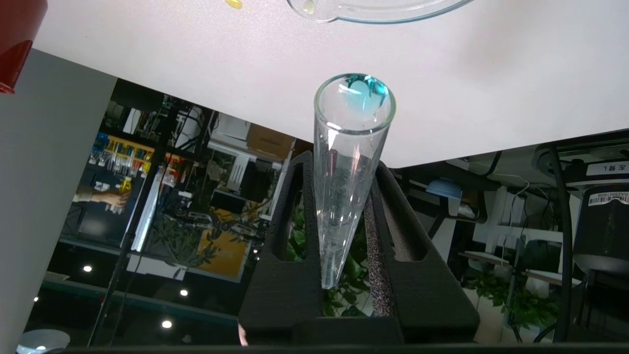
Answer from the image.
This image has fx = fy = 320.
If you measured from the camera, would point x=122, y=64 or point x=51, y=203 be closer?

point x=122, y=64

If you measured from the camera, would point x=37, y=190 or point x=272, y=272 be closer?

point x=272, y=272

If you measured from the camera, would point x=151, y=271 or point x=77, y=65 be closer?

point x=77, y=65

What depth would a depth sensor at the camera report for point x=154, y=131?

2.511 m

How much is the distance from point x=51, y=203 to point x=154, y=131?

1.958 m

